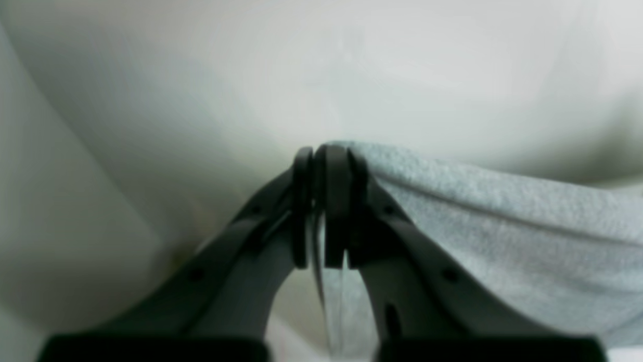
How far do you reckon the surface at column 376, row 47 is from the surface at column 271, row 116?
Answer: My estimate is 218mm.
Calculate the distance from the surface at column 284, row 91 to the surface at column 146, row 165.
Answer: Best guess: 387mm.
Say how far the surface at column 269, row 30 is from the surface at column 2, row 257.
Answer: Around 627mm, point to point.
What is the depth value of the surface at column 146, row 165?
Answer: Close to 647mm.
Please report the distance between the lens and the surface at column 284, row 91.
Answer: Maybe 491mm.
